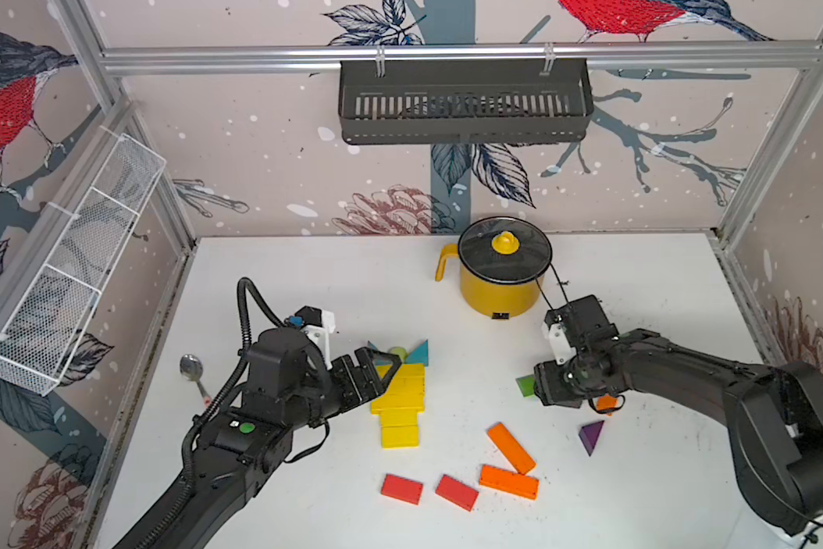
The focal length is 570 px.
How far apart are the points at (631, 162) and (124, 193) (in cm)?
98.5
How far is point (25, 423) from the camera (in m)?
0.80
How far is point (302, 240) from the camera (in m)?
1.26
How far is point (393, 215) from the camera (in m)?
1.23
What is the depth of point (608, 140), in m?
1.09
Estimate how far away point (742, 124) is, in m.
1.07
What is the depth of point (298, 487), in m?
0.88
